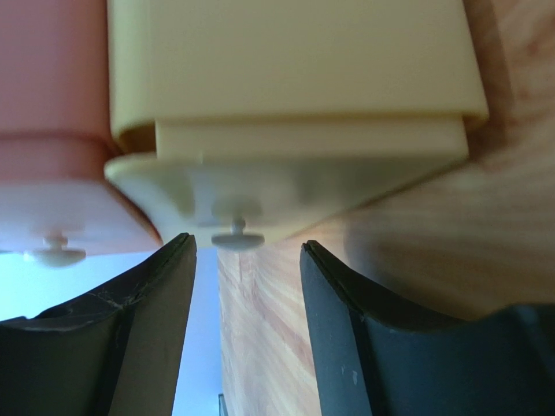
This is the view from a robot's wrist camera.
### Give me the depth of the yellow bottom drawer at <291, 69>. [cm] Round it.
7 cm

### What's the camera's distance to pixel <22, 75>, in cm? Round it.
7 cm

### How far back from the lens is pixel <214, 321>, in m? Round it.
0.76 m

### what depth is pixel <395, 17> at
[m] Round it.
0.07 m

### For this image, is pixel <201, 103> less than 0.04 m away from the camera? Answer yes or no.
no

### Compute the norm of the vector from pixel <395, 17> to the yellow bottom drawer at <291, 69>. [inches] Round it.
1 in

